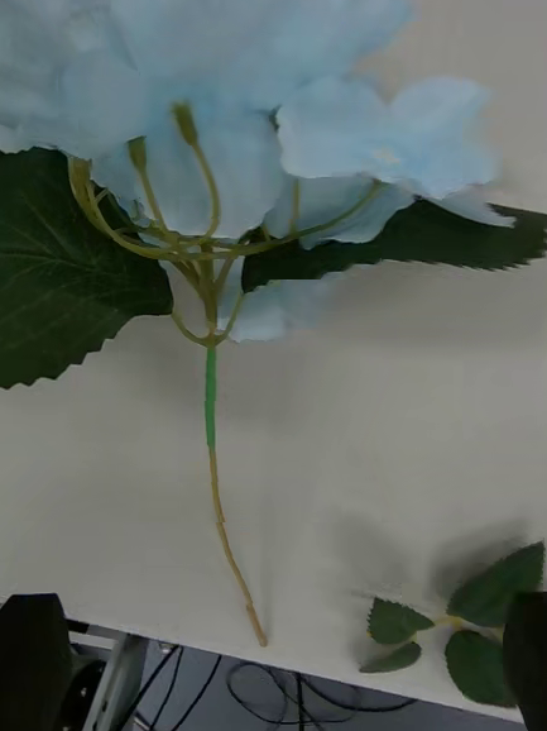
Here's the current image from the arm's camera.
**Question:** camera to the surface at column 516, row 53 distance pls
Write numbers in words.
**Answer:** seventeen centimetres

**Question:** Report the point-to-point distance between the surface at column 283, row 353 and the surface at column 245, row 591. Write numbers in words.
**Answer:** fourteen centimetres

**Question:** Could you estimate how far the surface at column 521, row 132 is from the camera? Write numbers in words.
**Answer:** eighteen centimetres

